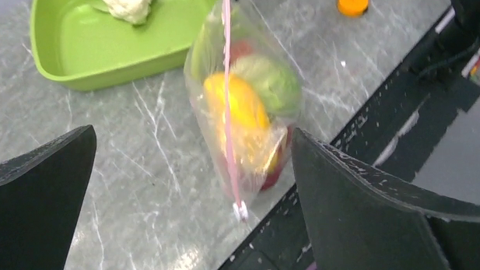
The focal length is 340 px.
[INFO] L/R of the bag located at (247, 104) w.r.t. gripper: right
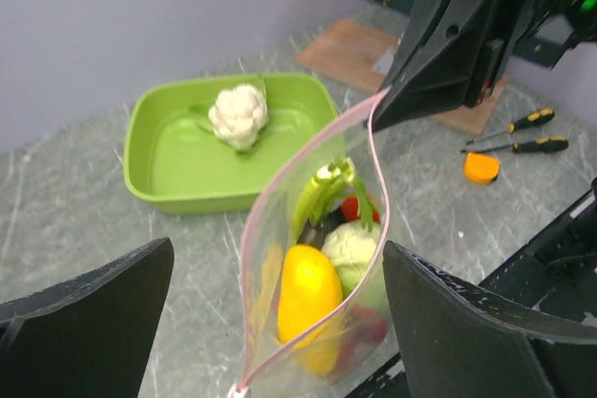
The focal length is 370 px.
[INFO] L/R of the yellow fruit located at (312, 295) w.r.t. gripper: right
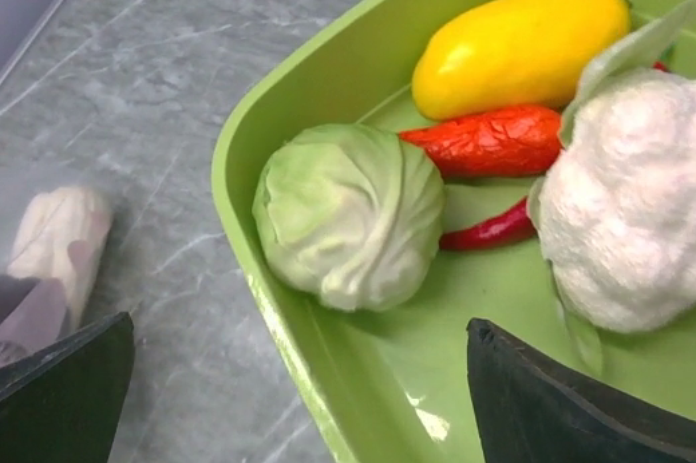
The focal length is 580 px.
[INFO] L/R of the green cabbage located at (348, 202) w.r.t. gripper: right
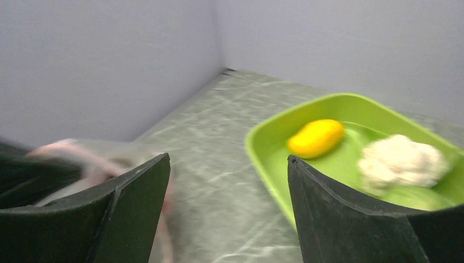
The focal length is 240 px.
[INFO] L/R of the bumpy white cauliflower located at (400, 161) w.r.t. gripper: right
